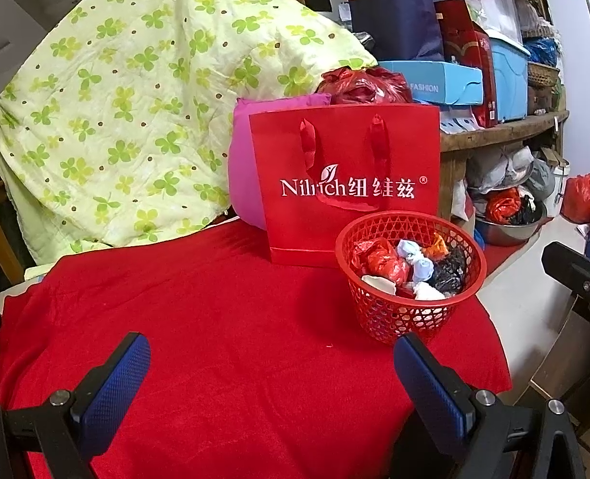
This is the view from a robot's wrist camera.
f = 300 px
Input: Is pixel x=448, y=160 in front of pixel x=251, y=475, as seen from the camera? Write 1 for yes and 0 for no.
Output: 0
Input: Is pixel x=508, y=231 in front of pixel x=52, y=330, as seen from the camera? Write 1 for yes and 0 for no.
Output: 0
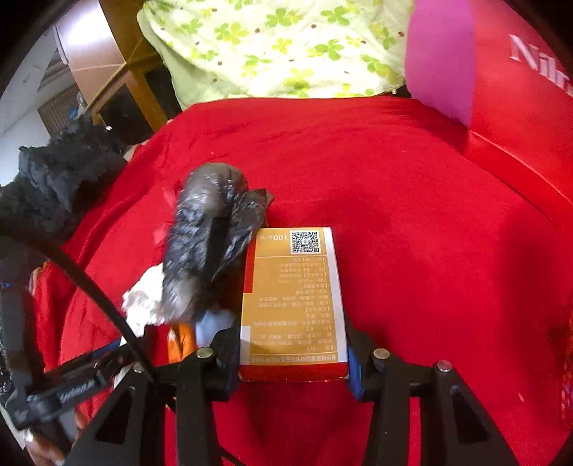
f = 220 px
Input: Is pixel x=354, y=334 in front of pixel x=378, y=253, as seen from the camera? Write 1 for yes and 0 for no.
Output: 1
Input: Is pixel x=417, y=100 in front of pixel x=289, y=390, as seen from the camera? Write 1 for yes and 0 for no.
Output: 0
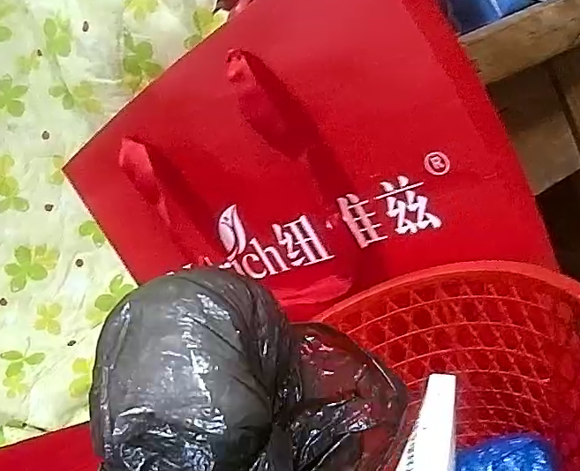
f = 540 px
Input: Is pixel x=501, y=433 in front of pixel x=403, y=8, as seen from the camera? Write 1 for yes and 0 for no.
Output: 0
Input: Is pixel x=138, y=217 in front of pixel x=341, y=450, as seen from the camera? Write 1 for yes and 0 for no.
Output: 0
